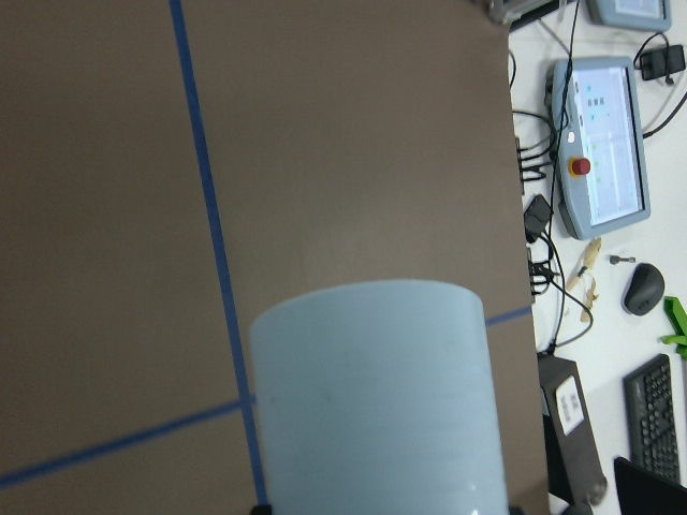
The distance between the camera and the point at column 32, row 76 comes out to 37cm.
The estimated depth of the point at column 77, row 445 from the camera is 40cm.
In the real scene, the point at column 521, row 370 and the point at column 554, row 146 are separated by 37cm, point to point.
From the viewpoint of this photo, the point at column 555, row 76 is 79cm away.
